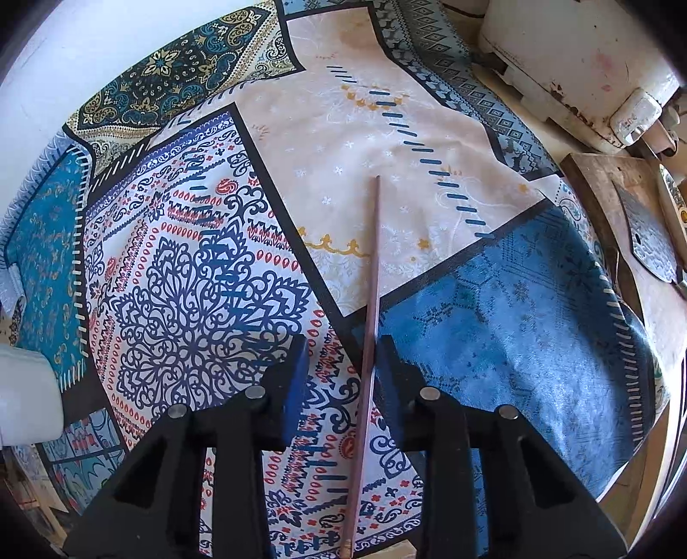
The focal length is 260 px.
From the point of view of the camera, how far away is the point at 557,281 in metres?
0.141

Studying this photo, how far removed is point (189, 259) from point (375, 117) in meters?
0.160

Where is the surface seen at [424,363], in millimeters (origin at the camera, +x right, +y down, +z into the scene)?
(41, 44, 126)

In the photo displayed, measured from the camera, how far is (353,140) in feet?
0.529

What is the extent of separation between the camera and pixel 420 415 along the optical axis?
71 mm

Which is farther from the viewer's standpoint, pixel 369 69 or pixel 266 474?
pixel 369 69

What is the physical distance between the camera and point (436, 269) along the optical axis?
5.52 inches

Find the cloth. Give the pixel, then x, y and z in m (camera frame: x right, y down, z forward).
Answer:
[493,326], at (0.085, 0.028, 0.132)

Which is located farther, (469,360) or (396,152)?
(396,152)

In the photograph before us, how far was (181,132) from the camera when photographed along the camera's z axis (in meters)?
0.165

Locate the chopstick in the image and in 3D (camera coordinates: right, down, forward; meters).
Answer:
[372, 267], at (0.015, -0.005, 0.138)

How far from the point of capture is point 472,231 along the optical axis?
0.148 m

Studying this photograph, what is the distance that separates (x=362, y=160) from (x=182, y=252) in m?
0.126

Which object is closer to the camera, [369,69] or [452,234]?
[452,234]

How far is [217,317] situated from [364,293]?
0.263 ft

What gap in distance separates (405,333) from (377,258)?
41 mm

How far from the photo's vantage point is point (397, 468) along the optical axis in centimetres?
11.0

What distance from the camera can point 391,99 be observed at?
0.163 metres

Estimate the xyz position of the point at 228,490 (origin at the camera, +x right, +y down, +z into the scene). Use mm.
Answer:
(-27, 49, 41)
